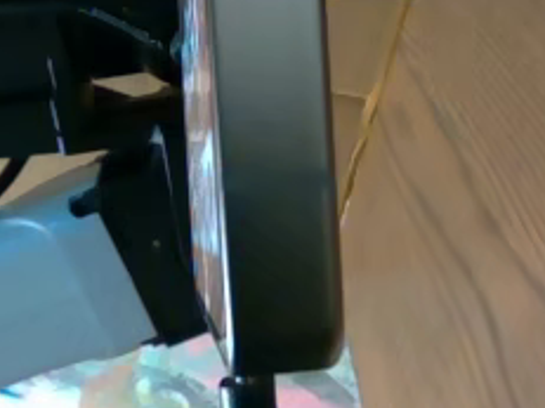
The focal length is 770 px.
(1) How far from the camera would you say the spot at pixel (x=322, y=385) is?
Solution: The camera is 38.5 inches from the spot at pixel (x=322, y=385).
(2) How far from the camera would you say the spot at pixel (x=83, y=369) is?
Solution: The camera is 38.2 inches from the spot at pixel (x=83, y=369).
(3) How far from the camera would you say the spot at pixel (x=364, y=126) is?
Solution: The camera is 31.8 inches from the spot at pixel (x=364, y=126).
(4) How far from the camera would you say the spot at pixel (x=317, y=406) is?
Solution: The camera is 39.3 inches from the spot at pixel (x=317, y=406).
